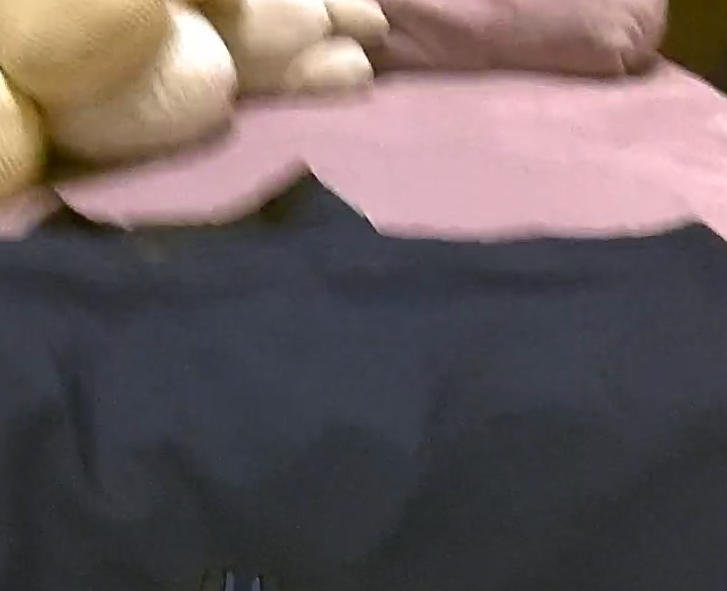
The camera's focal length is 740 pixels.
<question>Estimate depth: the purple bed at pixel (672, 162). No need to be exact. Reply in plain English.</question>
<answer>The depth is 22 inches.</answer>
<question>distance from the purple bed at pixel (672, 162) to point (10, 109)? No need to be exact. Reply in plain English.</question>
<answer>20 inches</answer>
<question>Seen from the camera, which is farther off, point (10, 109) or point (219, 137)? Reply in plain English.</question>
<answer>Point (219, 137).</answer>
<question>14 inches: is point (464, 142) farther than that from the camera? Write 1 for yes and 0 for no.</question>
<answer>1</answer>
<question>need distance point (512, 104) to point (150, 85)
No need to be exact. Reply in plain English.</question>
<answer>Straight line: 13 inches.</answer>
